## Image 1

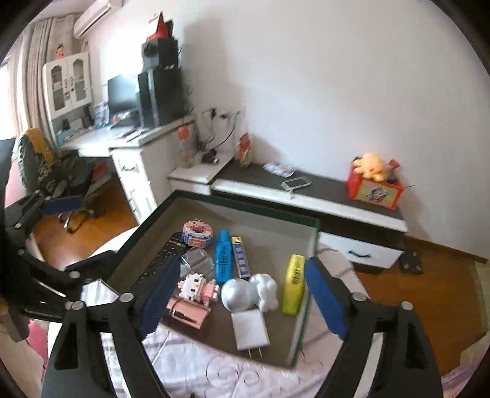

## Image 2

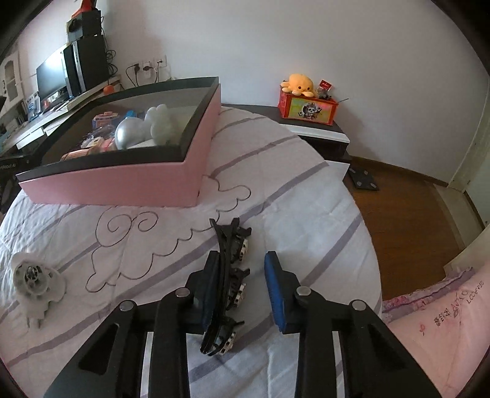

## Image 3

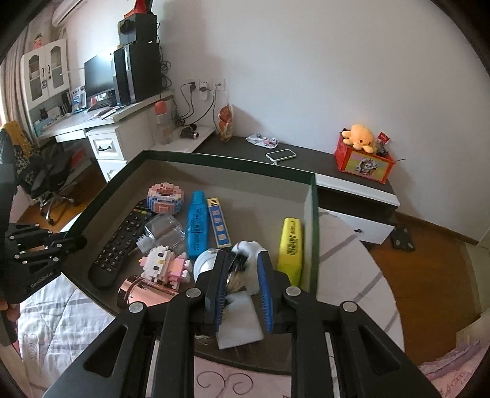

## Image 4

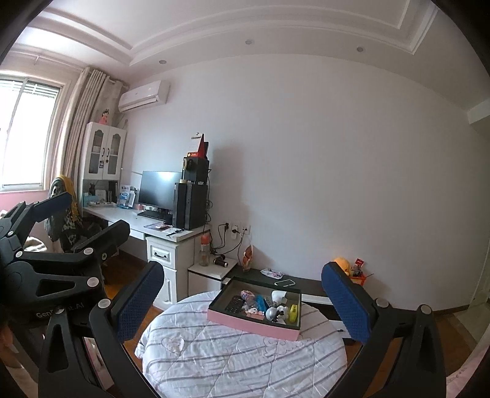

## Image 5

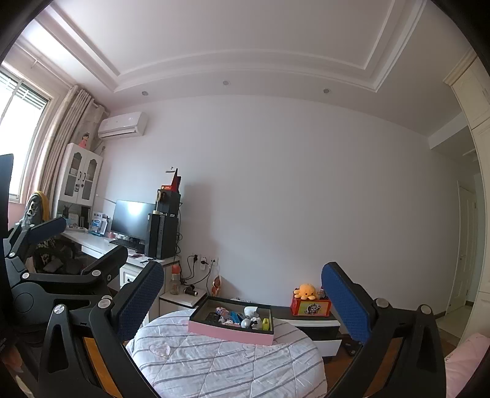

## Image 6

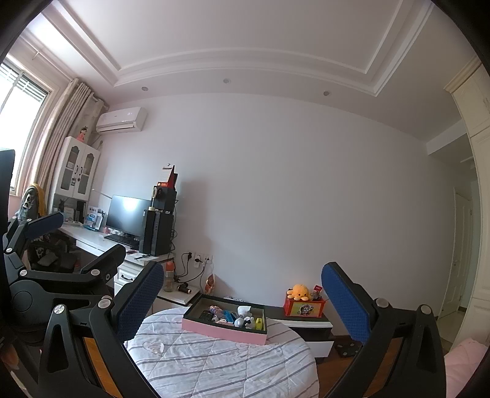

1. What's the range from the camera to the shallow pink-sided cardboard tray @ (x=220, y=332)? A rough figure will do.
50cm
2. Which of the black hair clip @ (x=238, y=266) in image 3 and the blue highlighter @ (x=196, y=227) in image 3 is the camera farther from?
The blue highlighter
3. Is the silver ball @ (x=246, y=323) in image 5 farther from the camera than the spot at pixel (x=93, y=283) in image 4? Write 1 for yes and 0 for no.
1
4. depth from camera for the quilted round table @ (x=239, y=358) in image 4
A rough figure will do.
36cm
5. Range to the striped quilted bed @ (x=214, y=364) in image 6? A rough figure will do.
36cm
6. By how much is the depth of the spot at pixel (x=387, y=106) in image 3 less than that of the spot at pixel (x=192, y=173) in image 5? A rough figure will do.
107cm
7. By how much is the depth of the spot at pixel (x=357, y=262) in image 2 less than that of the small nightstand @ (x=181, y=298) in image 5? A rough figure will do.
122cm
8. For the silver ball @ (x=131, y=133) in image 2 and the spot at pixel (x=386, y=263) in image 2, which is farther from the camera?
The spot at pixel (x=386, y=263) in image 2
